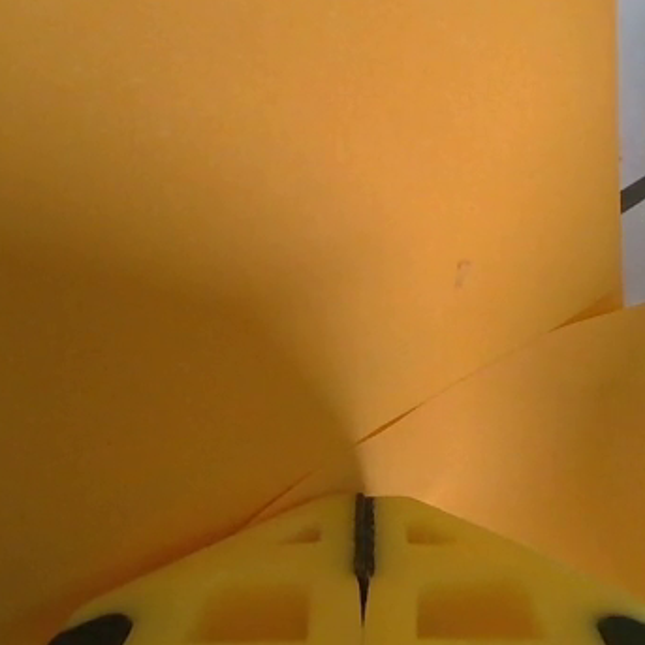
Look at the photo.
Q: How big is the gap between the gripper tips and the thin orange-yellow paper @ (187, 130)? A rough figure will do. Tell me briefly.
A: About 0.05m from the thin orange-yellow paper @ (187, 130).
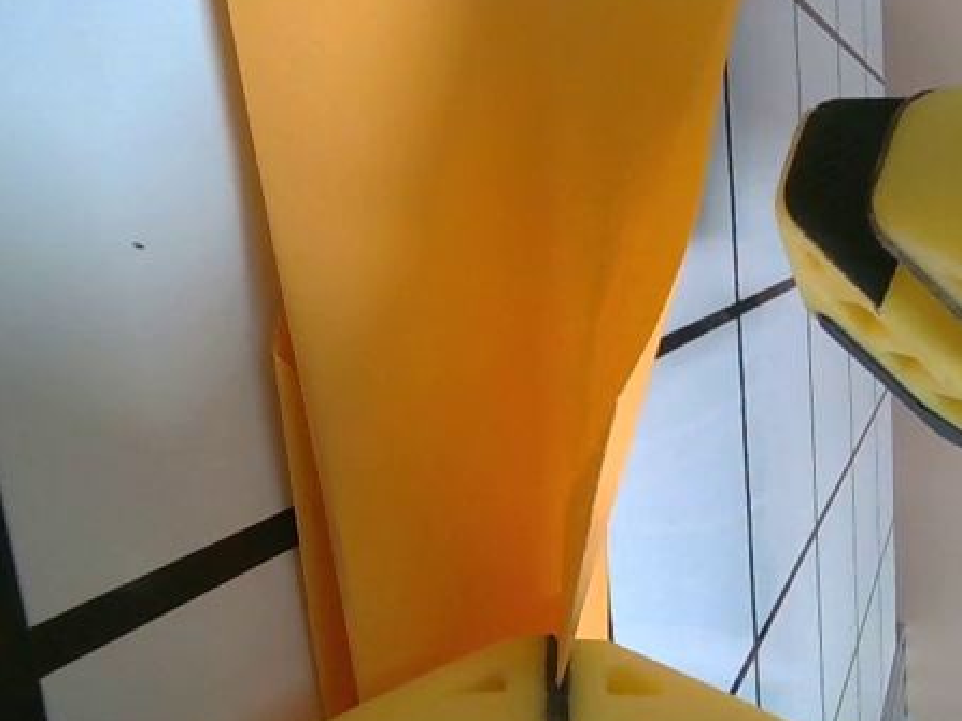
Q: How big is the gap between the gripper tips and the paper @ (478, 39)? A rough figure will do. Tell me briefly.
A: About 0.08m from the paper @ (478, 39).
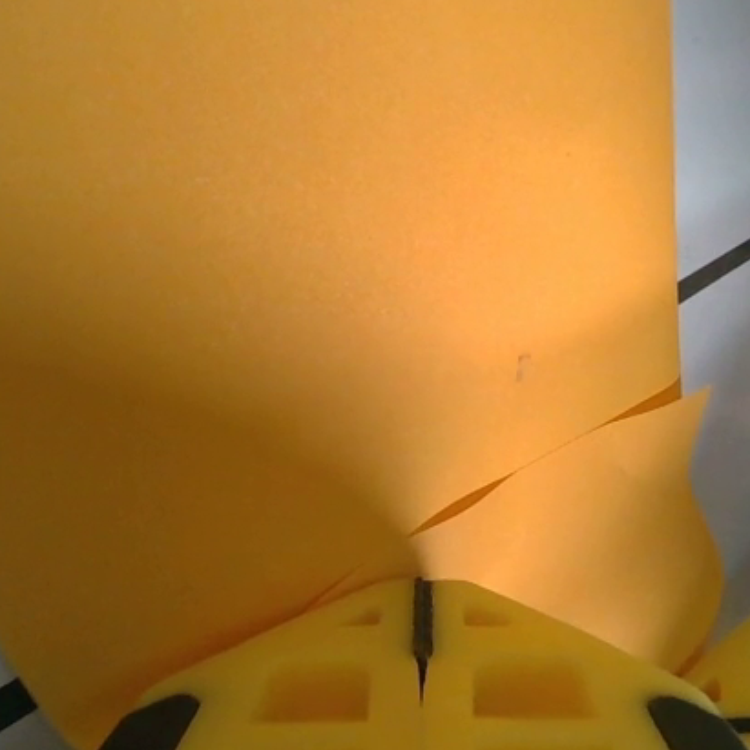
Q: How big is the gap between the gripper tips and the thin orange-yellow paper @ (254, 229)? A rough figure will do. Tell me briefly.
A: About 0.05m from the thin orange-yellow paper @ (254, 229).
